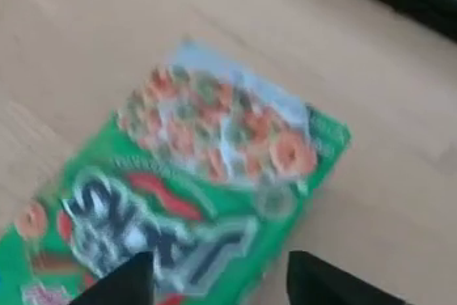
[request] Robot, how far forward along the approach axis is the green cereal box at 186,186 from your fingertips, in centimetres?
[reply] around 3.1 cm
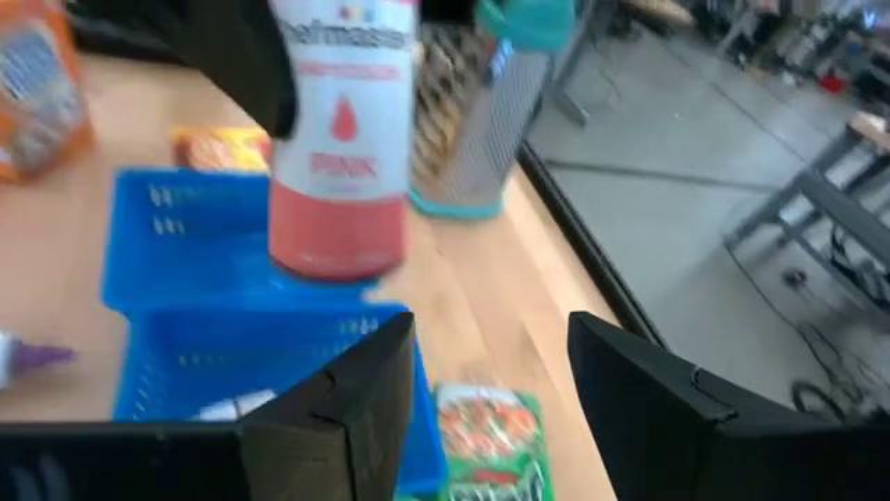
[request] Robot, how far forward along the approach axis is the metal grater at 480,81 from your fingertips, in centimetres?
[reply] around 31.0 cm
